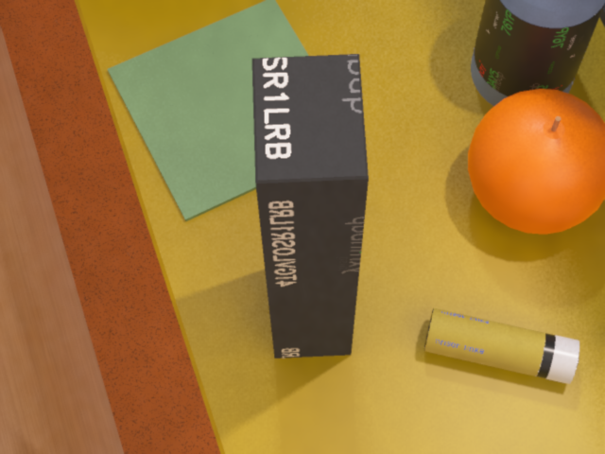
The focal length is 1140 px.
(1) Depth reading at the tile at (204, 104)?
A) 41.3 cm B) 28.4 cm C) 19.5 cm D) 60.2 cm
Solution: D
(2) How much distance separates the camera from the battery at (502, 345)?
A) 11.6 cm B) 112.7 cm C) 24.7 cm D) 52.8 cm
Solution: D
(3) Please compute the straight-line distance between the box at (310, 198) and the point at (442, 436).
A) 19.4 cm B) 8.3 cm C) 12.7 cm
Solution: A
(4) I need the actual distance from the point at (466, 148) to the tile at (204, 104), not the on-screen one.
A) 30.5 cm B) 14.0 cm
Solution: B
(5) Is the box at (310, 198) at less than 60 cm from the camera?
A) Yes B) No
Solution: A
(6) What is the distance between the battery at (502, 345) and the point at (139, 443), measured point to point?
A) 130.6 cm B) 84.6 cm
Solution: B
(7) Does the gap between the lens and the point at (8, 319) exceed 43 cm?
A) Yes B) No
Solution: A
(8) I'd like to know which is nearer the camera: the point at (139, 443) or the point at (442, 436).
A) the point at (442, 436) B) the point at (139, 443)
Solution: A
